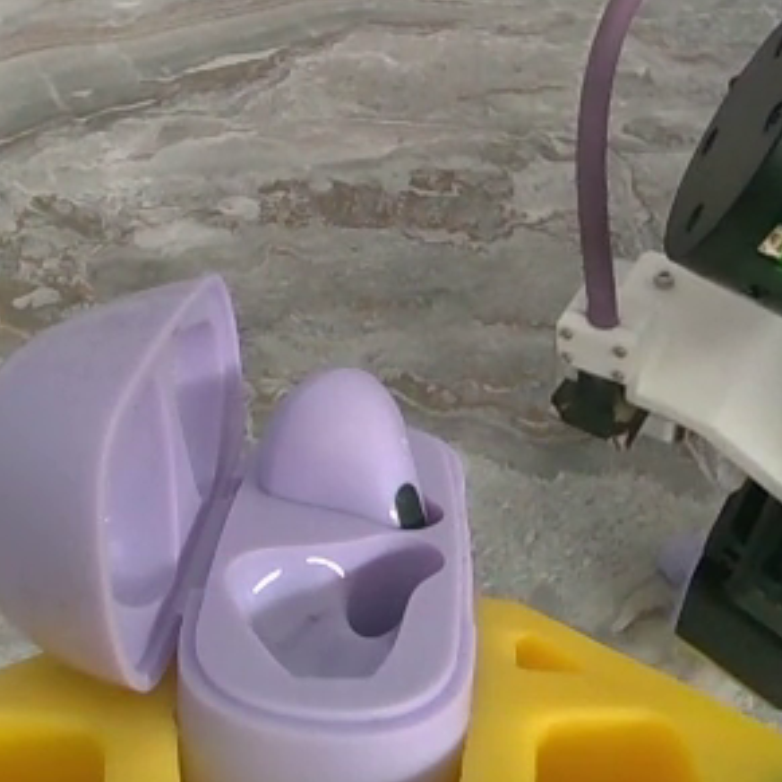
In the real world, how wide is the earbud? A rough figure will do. Roughly 1 cm
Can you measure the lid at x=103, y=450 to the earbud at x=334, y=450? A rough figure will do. Roughly 2 cm
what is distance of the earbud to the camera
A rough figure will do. Roughly 8 cm
